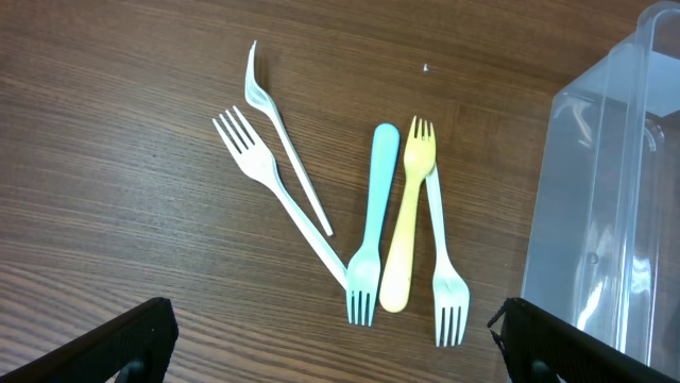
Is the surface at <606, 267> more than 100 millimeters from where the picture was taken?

Yes

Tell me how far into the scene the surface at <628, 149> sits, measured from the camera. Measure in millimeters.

201

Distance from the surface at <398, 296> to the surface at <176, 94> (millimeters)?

238

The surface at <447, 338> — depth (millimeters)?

260

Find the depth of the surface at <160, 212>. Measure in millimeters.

258

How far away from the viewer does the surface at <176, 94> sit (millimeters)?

280

